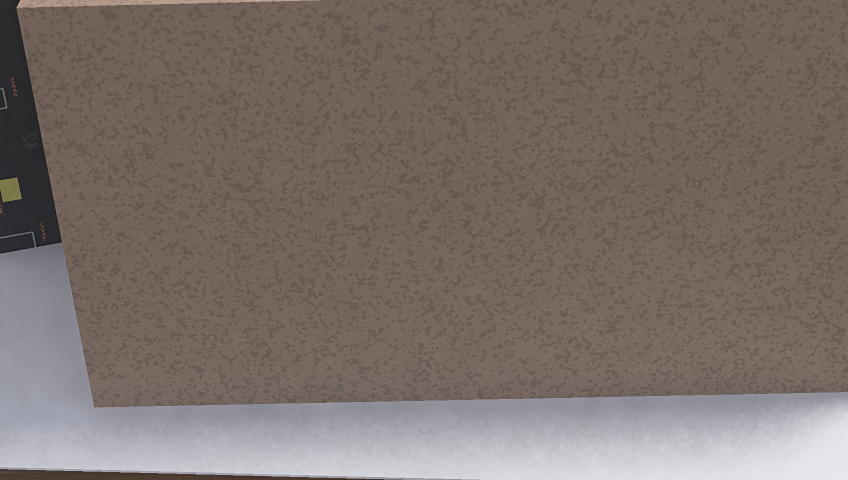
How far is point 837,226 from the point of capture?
27.42 inches

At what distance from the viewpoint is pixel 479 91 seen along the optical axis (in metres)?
0.657

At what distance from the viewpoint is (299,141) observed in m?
0.672

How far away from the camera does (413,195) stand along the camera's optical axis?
68.7 cm

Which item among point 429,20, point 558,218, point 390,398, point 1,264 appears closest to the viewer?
point 429,20

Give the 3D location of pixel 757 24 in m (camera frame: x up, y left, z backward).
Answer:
(0.092, -0.142, -0.639)

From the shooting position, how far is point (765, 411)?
0.741 m

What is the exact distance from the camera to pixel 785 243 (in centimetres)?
70.2

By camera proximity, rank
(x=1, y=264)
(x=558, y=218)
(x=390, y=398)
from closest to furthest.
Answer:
(x=558, y=218) → (x=390, y=398) → (x=1, y=264)

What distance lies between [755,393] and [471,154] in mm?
200

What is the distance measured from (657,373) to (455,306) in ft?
0.357

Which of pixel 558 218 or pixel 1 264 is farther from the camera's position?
pixel 1 264

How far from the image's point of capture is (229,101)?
0.660 meters

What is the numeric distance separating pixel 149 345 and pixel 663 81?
28.0 cm

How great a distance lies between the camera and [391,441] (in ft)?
2.396

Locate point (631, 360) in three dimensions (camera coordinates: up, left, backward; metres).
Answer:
(-0.059, -0.102, -0.741)

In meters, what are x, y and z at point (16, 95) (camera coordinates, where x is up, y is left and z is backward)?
(0.079, 0.224, -0.826)

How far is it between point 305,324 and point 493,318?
91 millimetres

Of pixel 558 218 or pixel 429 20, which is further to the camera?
pixel 558 218

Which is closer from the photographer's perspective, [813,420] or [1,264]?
[813,420]

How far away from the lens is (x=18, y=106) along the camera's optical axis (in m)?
0.830

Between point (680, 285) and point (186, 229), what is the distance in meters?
0.235

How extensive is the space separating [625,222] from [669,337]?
0.236 ft
